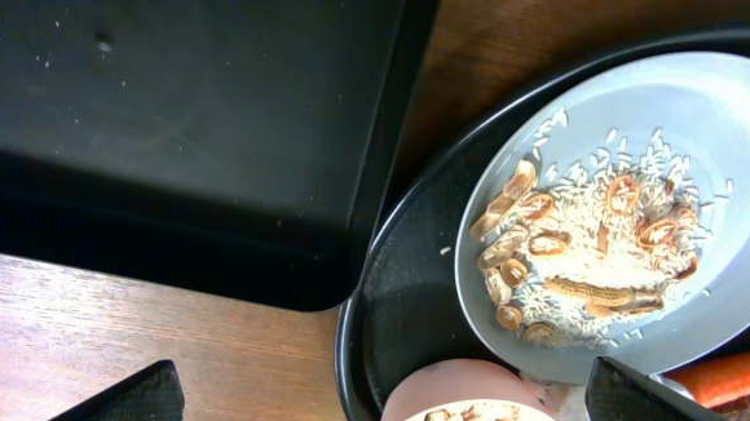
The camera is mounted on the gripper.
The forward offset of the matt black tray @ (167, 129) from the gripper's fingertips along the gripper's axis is 13 cm.
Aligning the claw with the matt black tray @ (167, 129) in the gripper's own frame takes 11 cm to the left and 3 cm up.
